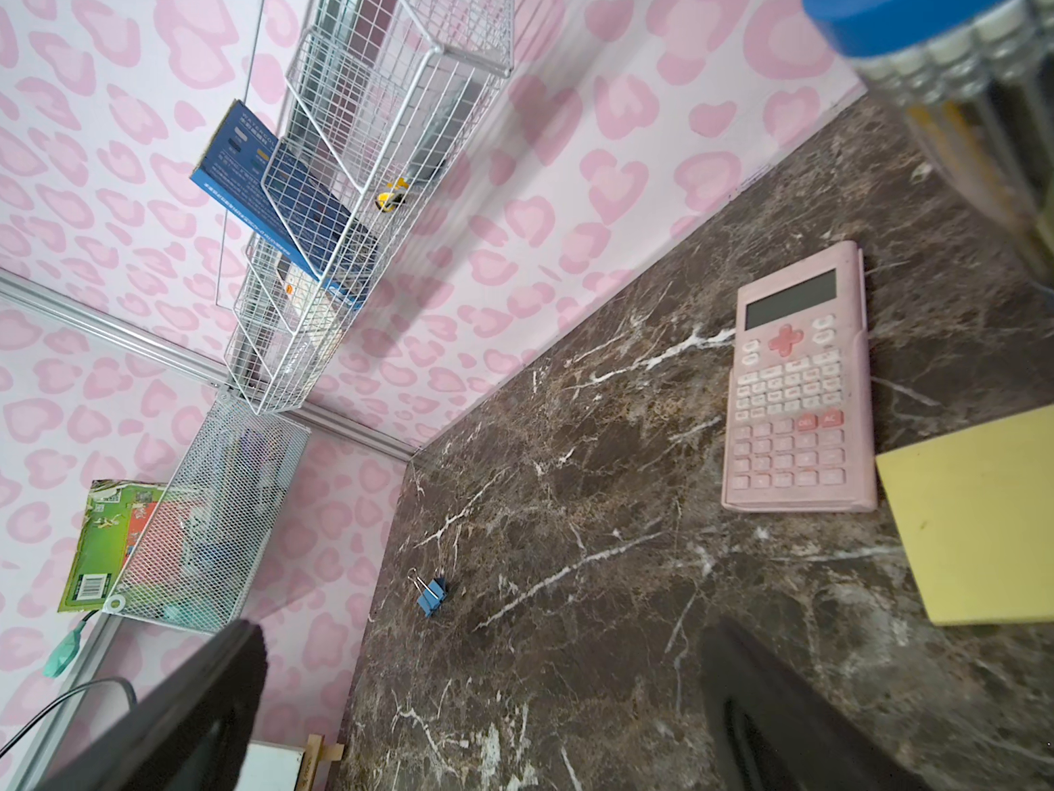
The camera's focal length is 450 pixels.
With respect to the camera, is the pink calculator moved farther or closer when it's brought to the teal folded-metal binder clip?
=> farther
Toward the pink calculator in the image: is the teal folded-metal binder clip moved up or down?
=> up
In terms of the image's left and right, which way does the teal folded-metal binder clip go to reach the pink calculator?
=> right
